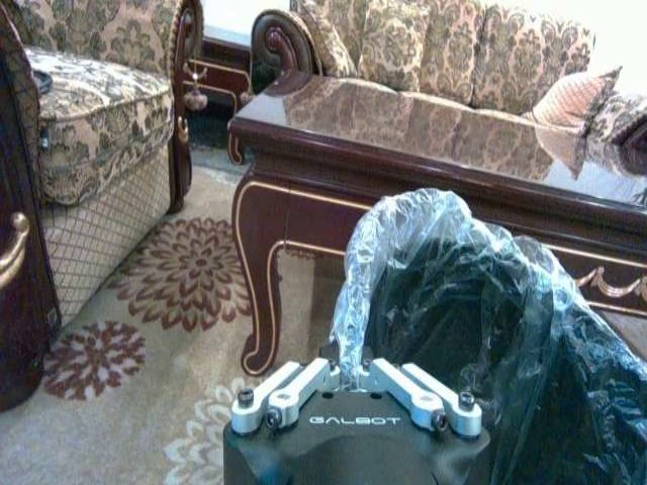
Pixel (x=49, y=416) nearer to the lens than pixel (x=534, y=52)? (Y/N)
=> Y
How far away does pixel (x=438, y=38) sit from the point where this was shot in centimetres?
=> Maybe 215.4 centimetres.
How far is pixel (x=95, y=39) from pixel (x=569, y=42) in centimetres?
=> The distance is about 264.2 centimetres.
